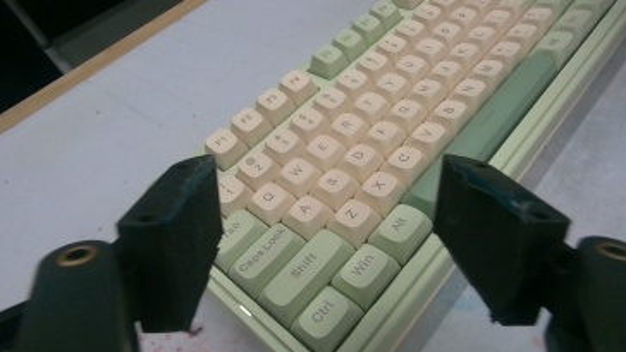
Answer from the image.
If the wrist rolled 180 degrees so the camera is upside down, would the Ctrl key at (325, 321) show up to the left or right of the green space bar?
=> right
Stitching this image onto the left end of a panorama, would the green space bar sit nearer the stitch line than the far edge?
=> yes
Is the keyboard at (444, 76)'s pixel x-coordinate greater than half the image width?
=> yes
